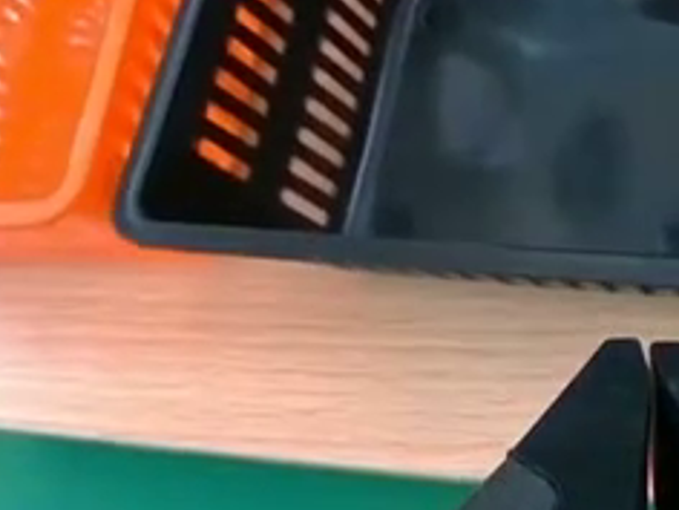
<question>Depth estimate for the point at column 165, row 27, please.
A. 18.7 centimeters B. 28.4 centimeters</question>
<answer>A</answer>
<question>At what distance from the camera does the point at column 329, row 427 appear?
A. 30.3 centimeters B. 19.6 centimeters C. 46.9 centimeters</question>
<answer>B</answer>
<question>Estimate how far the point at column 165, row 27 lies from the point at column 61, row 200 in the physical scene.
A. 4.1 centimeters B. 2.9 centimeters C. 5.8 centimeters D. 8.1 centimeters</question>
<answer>A</answer>
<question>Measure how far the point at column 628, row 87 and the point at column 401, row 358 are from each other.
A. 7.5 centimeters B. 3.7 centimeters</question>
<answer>A</answer>
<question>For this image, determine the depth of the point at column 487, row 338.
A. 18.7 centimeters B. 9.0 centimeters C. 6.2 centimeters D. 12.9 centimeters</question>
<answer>A</answer>
